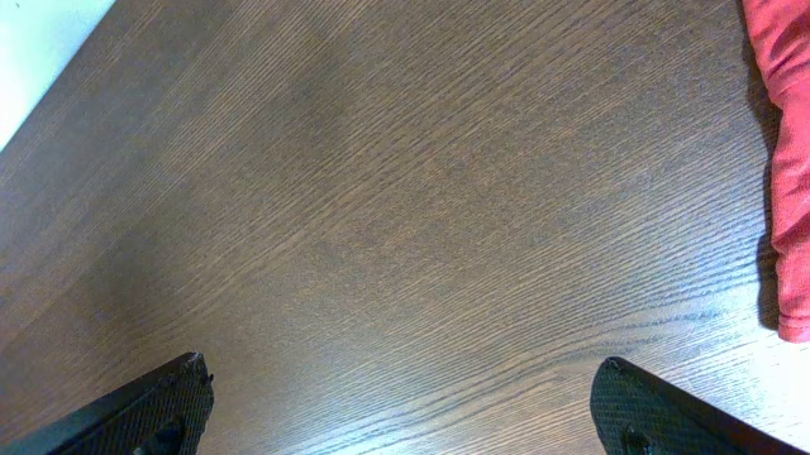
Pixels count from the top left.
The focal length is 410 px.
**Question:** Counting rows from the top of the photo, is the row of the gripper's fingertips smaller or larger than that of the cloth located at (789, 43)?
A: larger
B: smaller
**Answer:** A: larger

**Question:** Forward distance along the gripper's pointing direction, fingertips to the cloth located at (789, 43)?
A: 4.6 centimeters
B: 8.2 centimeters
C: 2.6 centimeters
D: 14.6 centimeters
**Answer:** D: 14.6 centimeters

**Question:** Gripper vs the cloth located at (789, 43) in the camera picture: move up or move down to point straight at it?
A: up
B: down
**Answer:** A: up

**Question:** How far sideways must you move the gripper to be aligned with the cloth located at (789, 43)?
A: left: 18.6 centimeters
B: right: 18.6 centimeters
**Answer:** B: right: 18.6 centimeters

